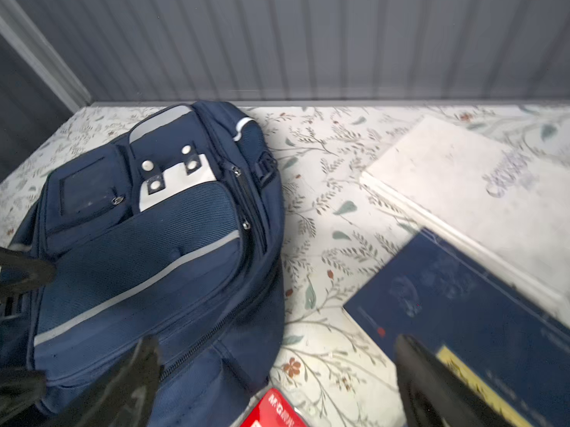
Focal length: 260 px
Prompt: depth from camera for the surface at (142, 300)
Give it in m. Return JSON.
Response: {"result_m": 0.265}

Prompt: Depth comparison between the surface at (325, 295) and the surface at (238, 6): which is farther? Return JSON.
Response: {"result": "surface at (238, 6)"}

Prompt: The surface at (487, 24) — depth (m)? Return JSON.
Response: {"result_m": 0.350}

Prompt: Order the surface at (39, 114) and the surface at (365, 20) by distance to the camera: which is closest? Return JSON.
Response: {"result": "surface at (365, 20)"}

